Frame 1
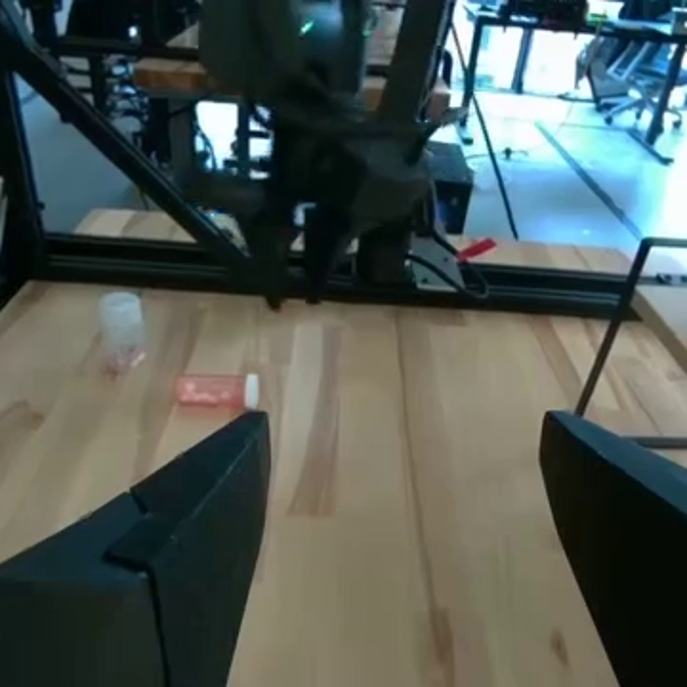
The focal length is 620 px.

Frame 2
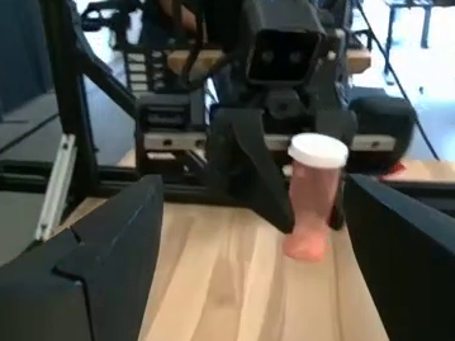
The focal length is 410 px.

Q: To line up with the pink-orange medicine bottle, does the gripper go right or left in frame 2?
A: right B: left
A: A
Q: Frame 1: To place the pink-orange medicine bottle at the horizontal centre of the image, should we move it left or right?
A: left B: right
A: B
